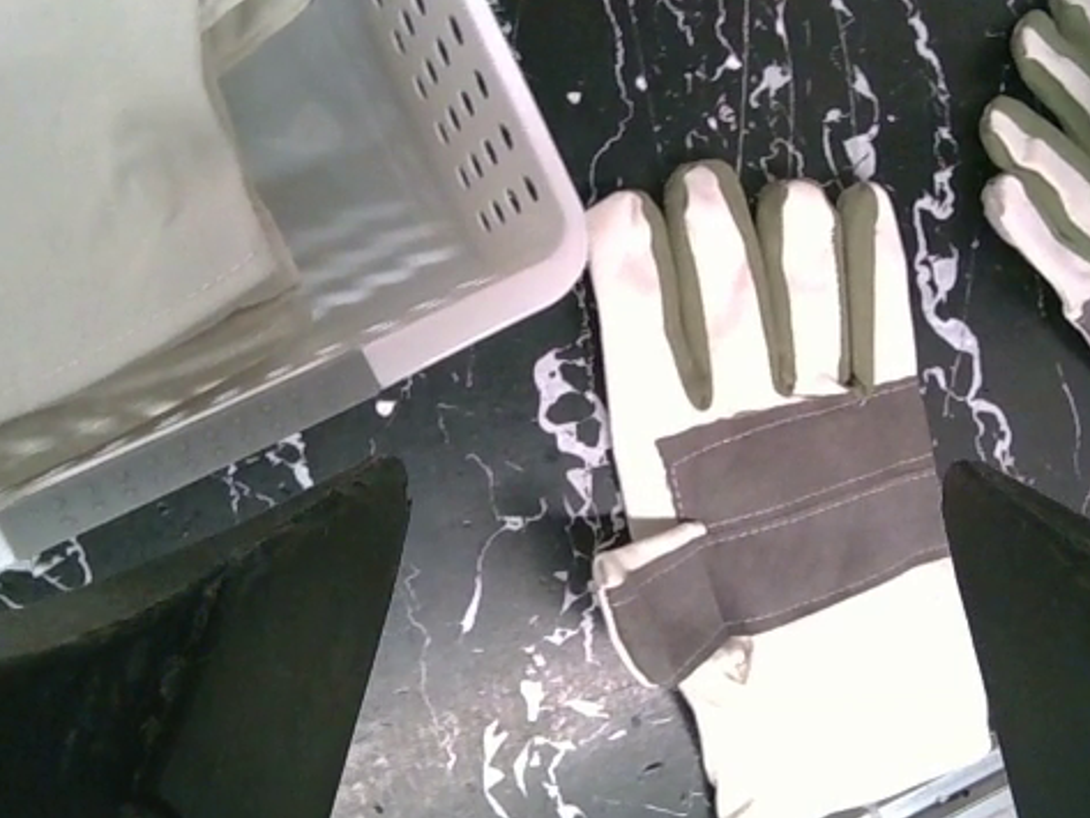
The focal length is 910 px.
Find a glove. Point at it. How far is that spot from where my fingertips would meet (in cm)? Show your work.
Where the fingertips would meet: pixel (673, 478), depth: about 14.9 cm
Glove: pixel (780, 588), depth: about 33.0 cm
Forward = object depth - fingertip depth = 33.0 - 14.9 = 18.1 cm
Right of the fingertips: about 3.8 cm
Down from the fingertips: about 6.3 cm
Total distance = sqrt(forward^2 + right^2 + down^2) = sqrt(18.1^2 + 3.8^2 + 6.3^2) = 19.5 cm
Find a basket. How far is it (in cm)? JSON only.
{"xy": [406, 171], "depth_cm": 29.1}
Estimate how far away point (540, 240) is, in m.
0.24
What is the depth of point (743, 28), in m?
0.35
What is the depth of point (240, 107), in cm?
27.2
